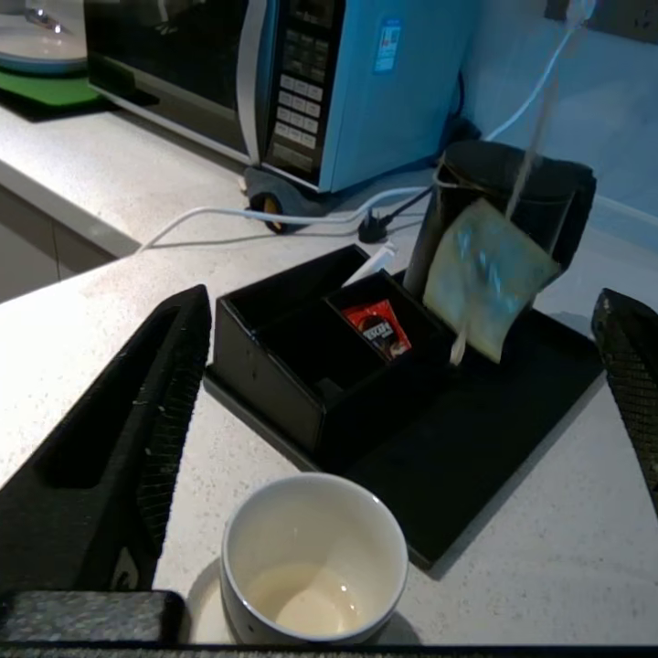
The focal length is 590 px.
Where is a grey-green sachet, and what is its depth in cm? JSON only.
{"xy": [486, 275], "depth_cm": 46.4}
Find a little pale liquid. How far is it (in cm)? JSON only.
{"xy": [303, 598], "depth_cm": 30.7}
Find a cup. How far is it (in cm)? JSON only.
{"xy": [313, 558], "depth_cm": 31.3}
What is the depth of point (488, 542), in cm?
41.4
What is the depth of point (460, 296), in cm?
48.1
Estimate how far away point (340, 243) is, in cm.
68.4
